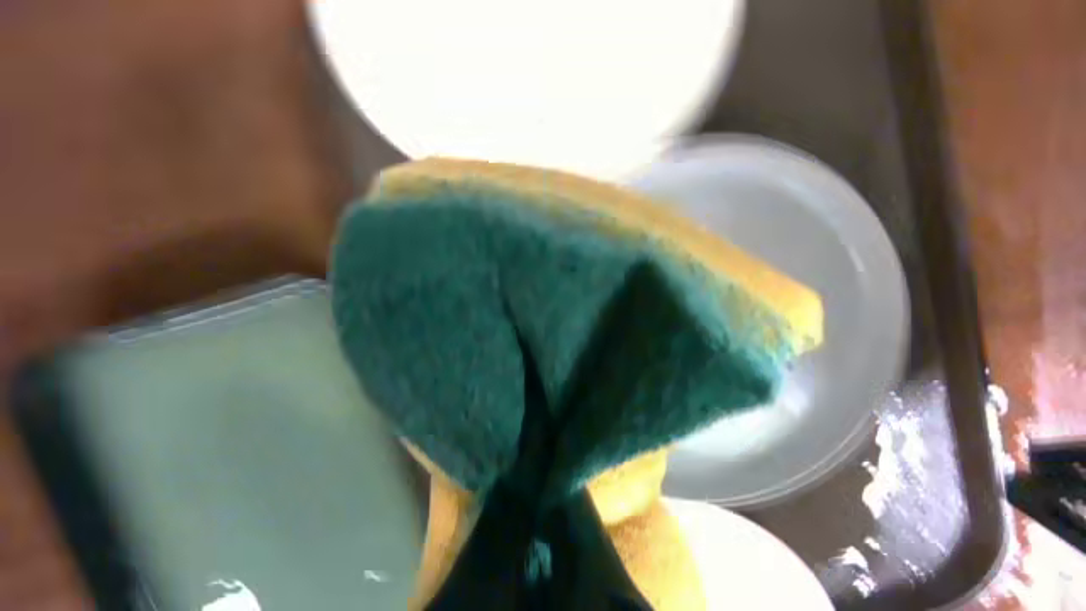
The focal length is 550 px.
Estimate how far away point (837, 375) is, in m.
0.291
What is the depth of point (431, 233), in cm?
9.4
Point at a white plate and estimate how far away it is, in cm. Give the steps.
Pixel: (555, 84)
Edges: (345, 89), (718, 89)
Size in the image = 718 - 345 = 373 px
Actual size ≈ 18.5 cm
Depth = focal length * actual size / size in the image = 550 * 18.5 / 373 = 27.3 cm
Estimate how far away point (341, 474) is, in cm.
29.9
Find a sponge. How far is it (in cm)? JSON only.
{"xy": [492, 252], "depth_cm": 9.1}
